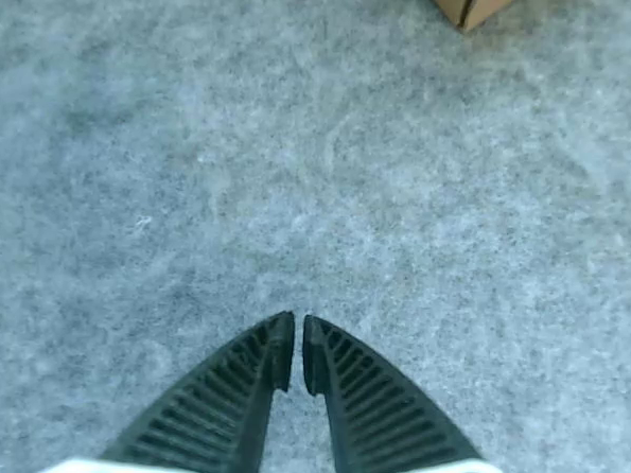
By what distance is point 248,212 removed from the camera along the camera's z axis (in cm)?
14.6

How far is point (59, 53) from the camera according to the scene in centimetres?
16.1

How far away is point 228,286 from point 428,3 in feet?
0.350

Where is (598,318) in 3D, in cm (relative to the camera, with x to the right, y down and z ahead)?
(7.8, 2.3, 13.0)

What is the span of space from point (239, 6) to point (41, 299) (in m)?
0.110

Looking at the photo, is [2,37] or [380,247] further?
[2,37]

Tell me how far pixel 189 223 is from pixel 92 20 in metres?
0.077

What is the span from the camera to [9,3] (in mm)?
166

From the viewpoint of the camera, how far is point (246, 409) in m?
0.093

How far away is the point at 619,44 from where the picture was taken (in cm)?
14.0

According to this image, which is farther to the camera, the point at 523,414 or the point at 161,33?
the point at 161,33

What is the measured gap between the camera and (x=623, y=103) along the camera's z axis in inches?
5.39

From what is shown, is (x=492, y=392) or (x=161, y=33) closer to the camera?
(x=492, y=392)

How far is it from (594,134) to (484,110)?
3.2cm

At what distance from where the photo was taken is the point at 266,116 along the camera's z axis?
0.489 feet

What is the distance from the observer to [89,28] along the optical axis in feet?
0.527

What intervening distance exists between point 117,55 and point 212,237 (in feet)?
0.224

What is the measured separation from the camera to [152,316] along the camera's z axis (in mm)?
145

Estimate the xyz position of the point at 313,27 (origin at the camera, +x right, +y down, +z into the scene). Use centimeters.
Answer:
(-0.1, -6.6, 15.2)

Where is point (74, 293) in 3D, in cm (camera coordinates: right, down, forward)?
(-7.3, 1.7, 14.9)

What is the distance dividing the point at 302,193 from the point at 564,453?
102 mm
